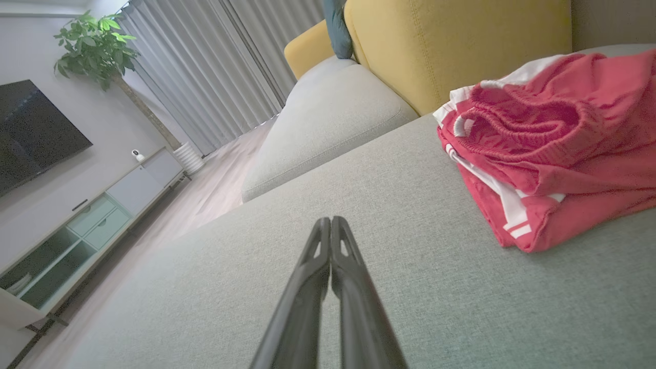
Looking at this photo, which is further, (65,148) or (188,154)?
(188,154)

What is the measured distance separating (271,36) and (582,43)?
3586 mm

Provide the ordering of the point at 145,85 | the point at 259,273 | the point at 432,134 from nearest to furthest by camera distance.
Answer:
the point at 259,273, the point at 432,134, the point at 145,85

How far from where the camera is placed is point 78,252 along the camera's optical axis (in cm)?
184.1

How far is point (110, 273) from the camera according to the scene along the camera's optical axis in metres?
1.934

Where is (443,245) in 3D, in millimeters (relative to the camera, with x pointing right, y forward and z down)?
(100, 218, 35)

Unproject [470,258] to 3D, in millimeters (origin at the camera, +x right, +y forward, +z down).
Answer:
(113, 200, 42)

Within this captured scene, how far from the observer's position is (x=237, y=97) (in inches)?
143.50

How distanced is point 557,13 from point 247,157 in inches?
99.05

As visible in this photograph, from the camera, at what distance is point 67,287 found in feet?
5.531

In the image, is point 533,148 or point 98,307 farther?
point 98,307

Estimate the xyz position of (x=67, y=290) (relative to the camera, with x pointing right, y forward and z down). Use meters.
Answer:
(-1.817, 1.676, 0.599)

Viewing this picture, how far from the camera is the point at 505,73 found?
0.502m

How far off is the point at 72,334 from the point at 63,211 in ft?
4.028

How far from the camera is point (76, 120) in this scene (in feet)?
8.044

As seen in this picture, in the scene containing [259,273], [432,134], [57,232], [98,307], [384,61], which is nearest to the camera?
[259,273]

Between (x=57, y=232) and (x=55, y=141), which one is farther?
(x=55, y=141)

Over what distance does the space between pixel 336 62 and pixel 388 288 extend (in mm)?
2110

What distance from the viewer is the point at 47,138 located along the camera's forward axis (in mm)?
2089

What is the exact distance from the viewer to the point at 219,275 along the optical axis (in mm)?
357

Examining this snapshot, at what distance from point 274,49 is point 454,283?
3.885 m

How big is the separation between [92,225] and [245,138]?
2.041 m

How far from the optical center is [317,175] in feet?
1.509
